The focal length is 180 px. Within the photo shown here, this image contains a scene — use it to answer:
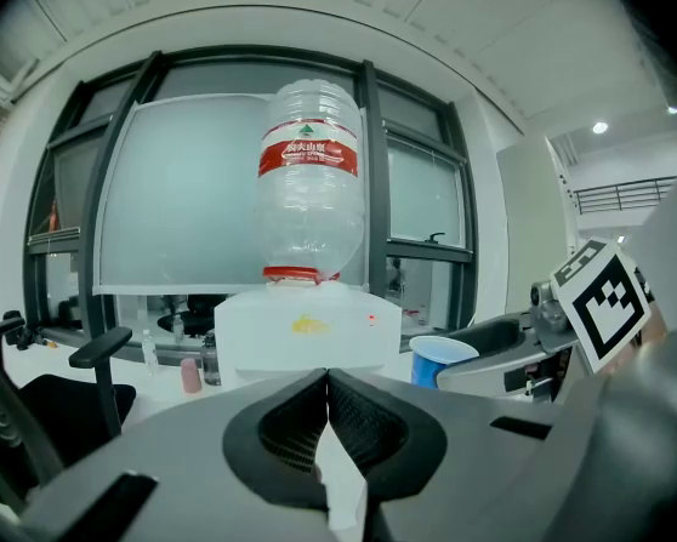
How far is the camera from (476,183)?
49.06 inches

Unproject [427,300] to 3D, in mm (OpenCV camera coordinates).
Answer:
(801, 254, 1559)

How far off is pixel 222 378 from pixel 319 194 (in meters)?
0.34

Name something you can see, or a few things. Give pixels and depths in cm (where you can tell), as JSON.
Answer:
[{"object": "white water dispenser", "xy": [307, 331]}, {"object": "red label", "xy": [309, 155], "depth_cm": 28.0}, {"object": "blue plastic cup", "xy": [441, 359]}]

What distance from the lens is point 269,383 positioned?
0.272ft

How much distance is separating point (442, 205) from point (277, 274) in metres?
1.39

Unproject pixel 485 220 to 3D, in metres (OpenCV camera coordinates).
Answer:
(1.129, -0.398, 1.198)

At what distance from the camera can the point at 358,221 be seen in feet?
1.15

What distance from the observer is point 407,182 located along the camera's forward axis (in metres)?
1.14

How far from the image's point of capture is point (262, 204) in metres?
0.30

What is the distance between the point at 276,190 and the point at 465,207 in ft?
5.10

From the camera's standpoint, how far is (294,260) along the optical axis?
1.020 feet

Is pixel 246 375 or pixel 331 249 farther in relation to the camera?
pixel 331 249

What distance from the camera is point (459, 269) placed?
1390 millimetres

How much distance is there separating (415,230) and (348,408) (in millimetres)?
1233

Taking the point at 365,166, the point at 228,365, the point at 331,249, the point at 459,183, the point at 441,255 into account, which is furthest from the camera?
the point at 459,183

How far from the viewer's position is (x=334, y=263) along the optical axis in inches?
13.77

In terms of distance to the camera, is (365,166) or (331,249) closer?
(331,249)
